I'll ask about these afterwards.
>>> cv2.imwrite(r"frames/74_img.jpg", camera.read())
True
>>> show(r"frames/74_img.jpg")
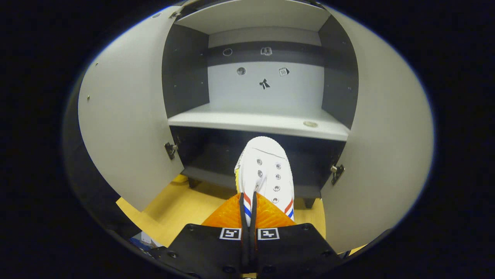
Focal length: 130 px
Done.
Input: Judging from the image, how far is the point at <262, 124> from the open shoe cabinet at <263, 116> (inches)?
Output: Around 2.4 inches.
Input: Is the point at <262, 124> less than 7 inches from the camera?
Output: No.
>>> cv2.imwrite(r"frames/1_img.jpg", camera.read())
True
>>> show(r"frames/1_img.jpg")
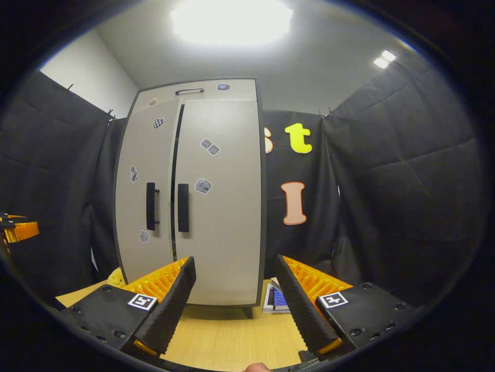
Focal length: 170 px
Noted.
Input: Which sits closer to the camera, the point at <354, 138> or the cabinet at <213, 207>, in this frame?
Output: The cabinet at <213, 207>.
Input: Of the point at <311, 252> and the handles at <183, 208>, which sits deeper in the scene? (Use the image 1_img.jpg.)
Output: The point at <311, 252>.
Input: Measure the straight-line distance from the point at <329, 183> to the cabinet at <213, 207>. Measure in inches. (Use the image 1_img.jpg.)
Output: Around 36.2 inches.
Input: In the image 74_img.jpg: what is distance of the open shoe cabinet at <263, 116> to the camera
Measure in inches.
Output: Around 11.8 inches.
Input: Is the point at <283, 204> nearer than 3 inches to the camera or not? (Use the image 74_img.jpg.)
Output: No.
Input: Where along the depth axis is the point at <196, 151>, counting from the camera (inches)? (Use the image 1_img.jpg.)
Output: Around 17.7 inches.
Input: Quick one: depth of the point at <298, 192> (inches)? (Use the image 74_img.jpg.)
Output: Around 11.3 inches.
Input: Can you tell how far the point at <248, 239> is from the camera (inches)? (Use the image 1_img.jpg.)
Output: Around 17.7 inches.
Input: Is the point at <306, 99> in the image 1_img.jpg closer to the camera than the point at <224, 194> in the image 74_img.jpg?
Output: No.
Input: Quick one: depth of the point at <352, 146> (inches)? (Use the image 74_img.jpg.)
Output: Around 6.9 inches.
